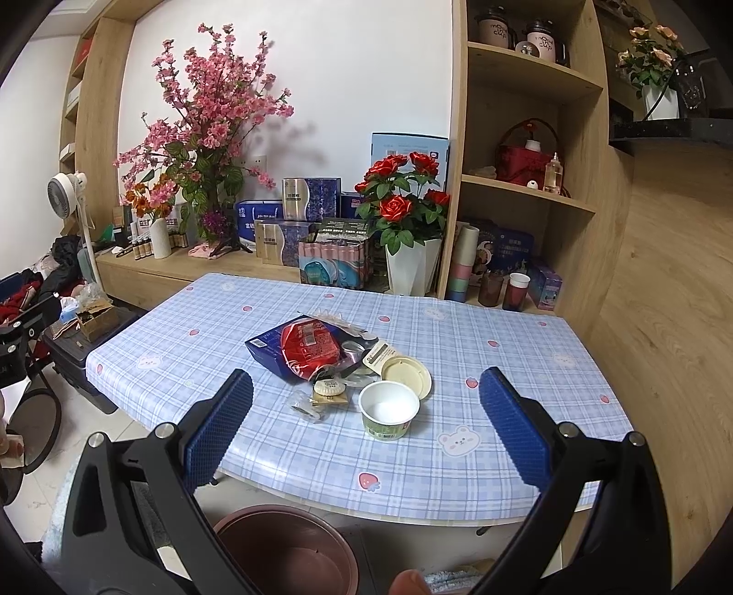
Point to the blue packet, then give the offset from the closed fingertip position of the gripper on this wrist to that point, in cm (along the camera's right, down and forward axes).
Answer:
[270, 350], offset (-17.1, 6.4, 34.2)

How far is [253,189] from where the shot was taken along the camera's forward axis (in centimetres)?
116.6

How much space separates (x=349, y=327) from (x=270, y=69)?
1.166 m

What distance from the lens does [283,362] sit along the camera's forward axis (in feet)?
1.441

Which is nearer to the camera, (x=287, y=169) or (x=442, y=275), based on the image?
(x=442, y=275)

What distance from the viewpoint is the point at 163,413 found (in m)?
0.356

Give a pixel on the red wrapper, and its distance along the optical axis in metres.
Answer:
(310,342), 0.472 metres

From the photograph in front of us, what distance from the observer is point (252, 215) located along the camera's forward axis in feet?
3.627

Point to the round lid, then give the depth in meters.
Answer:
[406, 372], 0.486 meters

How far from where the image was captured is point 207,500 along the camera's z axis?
57.9cm

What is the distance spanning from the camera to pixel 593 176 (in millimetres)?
555

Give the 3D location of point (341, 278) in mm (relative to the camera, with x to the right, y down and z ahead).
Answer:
(-77, -44, 831)

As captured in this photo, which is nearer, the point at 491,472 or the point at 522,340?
the point at 491,472

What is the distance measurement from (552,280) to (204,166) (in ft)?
4.454

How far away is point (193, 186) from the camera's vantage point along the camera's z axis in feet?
3.326

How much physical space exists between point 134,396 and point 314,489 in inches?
15.17

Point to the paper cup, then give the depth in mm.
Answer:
[390, 409], 405 mm

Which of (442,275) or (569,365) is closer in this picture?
(569,365)

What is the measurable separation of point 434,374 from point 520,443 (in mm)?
455

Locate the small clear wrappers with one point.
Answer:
(308, 408)

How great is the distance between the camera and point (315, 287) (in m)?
0.820

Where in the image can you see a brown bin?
(284, 549)

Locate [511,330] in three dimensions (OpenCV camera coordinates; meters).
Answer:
(0.370, 0.095, 0.654)
